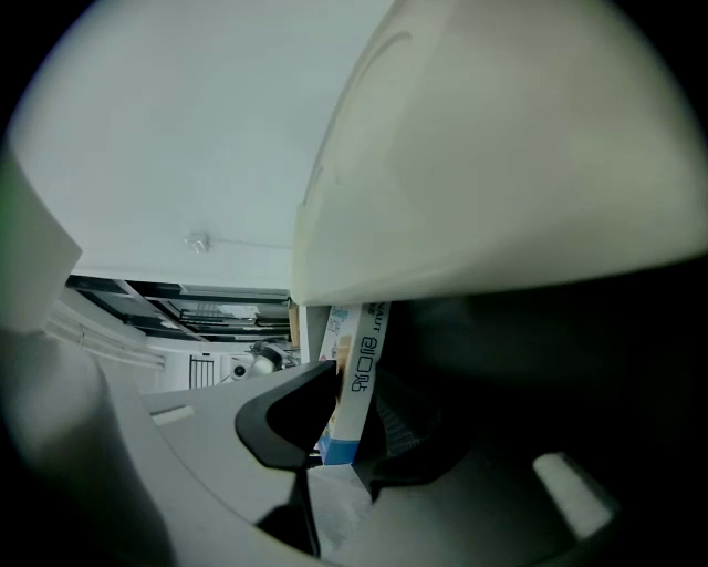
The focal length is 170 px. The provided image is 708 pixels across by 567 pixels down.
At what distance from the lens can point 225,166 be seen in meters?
0.356

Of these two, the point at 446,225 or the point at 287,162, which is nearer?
the point at 446,225

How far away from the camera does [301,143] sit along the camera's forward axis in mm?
367

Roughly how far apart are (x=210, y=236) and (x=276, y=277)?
1.336ft

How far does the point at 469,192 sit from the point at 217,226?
77.3 cm

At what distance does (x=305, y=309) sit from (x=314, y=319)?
0.65 inches

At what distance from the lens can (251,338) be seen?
2.973 metres

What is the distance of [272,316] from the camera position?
7.291 ft

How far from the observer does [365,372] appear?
0.096 m

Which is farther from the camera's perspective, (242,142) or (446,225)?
(242,142)

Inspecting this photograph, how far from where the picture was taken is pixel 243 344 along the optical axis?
317.3 cm

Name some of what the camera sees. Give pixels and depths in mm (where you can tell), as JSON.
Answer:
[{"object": "lid", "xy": [499, 165]}, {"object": "small package", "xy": [356, 375], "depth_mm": 95}]

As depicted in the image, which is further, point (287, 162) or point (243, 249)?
point (243, 249)

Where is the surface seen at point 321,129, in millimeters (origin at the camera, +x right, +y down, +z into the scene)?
(-91, -392, 344)

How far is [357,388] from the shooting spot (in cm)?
9.4

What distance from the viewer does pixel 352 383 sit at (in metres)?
0.094

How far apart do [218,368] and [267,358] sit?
5197mm

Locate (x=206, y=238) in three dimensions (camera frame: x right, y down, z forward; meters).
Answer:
(-0.634, -0.172, 0.555)
